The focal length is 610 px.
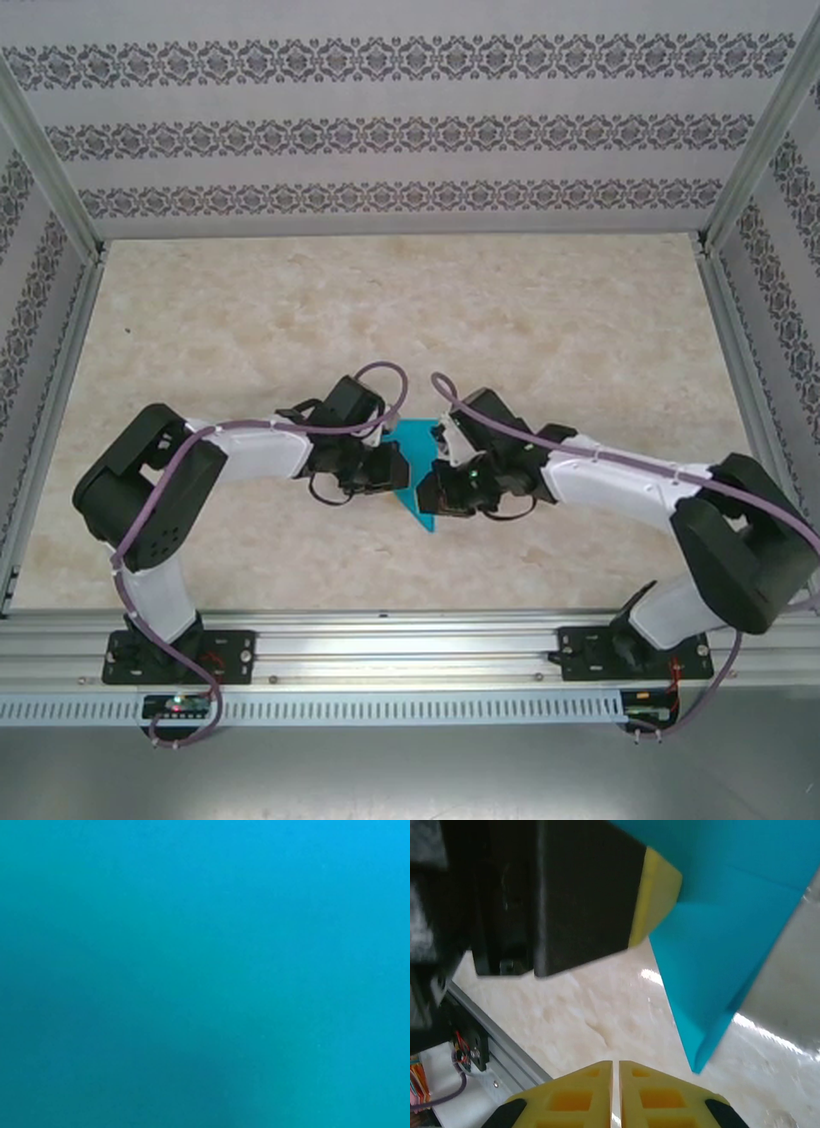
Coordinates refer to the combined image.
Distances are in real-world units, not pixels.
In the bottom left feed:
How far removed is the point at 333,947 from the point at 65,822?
0.041m

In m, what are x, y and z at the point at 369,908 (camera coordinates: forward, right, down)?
(0.091, 0.024, -0.009)

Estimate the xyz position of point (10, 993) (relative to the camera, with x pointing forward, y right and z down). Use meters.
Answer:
(0.065, -0.020, 0.002)

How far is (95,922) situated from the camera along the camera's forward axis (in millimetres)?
69

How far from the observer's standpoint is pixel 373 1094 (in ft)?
0.322

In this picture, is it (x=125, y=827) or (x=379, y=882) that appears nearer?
(x=125, y=827)

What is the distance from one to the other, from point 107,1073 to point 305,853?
1.52 inches

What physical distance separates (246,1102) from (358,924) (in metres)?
0.031

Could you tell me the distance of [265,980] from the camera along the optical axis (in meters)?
0.083

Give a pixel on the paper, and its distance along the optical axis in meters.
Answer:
[136, 967], 0.072 meters

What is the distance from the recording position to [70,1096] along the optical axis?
7.0 cm

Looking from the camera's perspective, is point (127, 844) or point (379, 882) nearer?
point (127, 844)

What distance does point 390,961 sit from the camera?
0.095 meters

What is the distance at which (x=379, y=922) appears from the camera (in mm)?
92

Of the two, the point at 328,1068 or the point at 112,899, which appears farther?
the point at 328,1068

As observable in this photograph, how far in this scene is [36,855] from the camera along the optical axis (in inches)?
2.54

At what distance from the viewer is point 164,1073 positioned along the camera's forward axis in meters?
0.076
